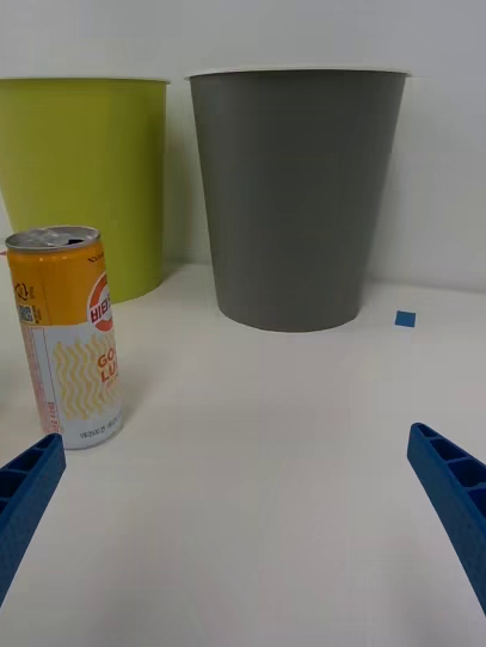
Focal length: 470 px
Query: Out of the spot at (18, 71) and the spot at (355, 24), which is closer in?
Result: the spot at (355, 24)
Query: Out of the spot at (57, 538) and the spot at (377, 145), which is closer in?
Result: the spot at (57, 538)
Query: Out of the spot at (71, 301) and the spot at (151, 184), which is closer in?
Result: the spot at (71, 301)
